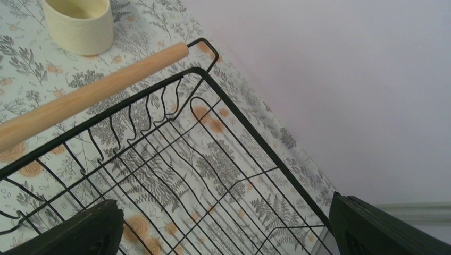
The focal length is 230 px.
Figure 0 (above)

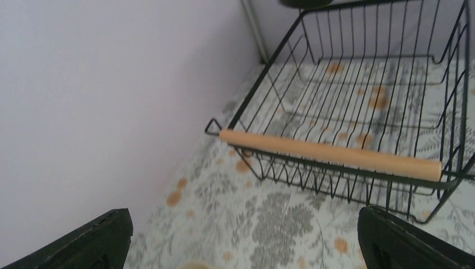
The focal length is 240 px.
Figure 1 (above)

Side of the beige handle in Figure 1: right.
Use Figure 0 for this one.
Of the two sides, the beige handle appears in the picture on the left.
